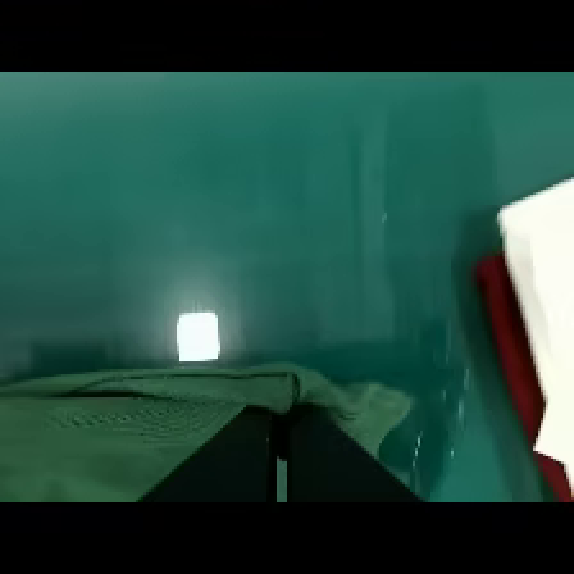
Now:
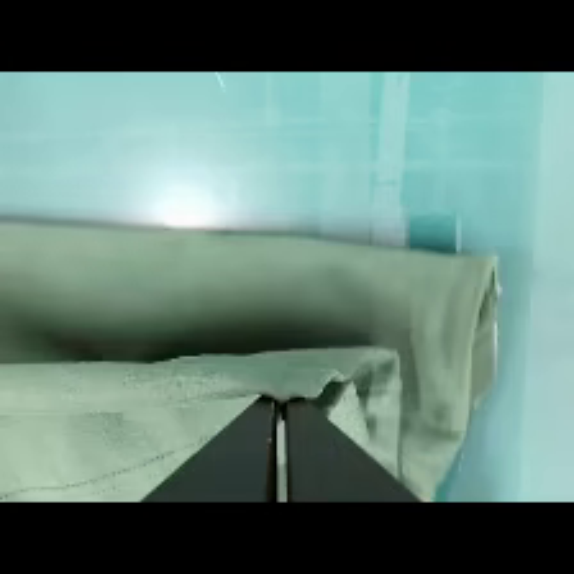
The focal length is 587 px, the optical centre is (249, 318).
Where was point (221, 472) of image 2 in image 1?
on the gripper
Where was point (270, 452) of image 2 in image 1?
on the gripper
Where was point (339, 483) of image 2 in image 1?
on the gripper
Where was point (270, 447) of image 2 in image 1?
on the gripper
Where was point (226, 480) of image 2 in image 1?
on the gripper
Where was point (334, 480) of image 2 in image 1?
on the gripper
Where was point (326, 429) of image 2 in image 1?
on the gripper
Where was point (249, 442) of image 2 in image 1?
on the gripper
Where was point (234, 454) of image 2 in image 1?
on the gripper
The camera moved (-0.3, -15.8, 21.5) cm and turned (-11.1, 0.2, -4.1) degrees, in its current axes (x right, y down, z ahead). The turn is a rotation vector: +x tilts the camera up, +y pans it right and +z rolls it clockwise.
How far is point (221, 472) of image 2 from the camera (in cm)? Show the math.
Same point in image 1: it moves with the camera, so can't triangulate
Depth ~ 11.5 cm
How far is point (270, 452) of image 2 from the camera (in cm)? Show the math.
Same point in image 1: it moves with the camera, so can't triangulate
Depth ~ 12.5 cm
